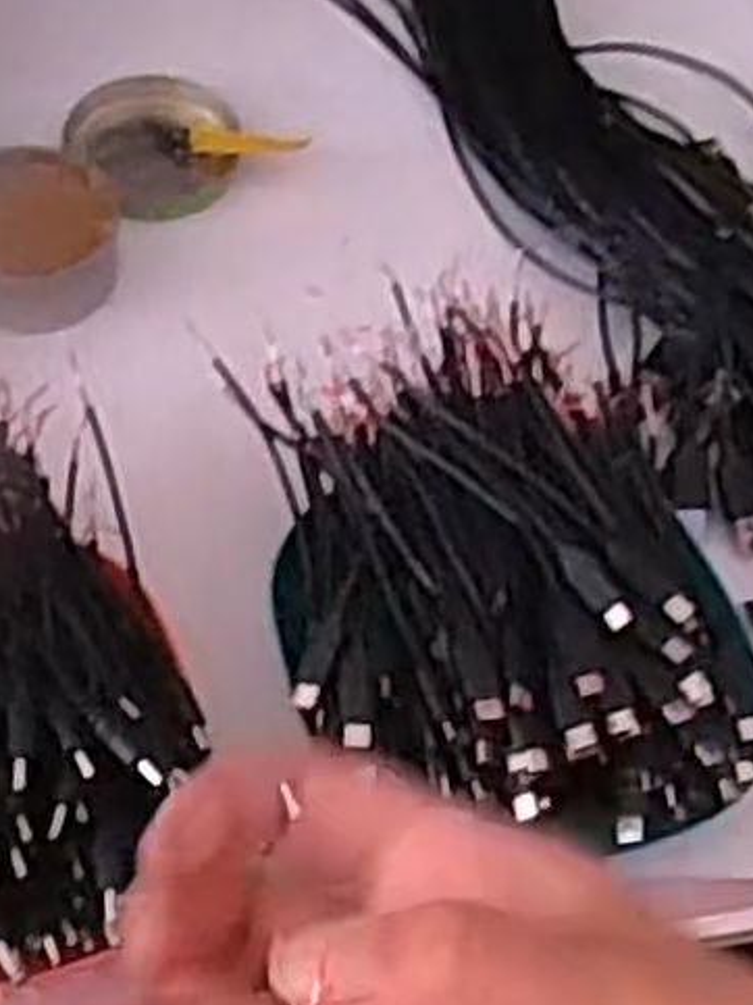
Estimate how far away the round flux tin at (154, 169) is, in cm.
59.8
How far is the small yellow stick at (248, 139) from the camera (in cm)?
58.9
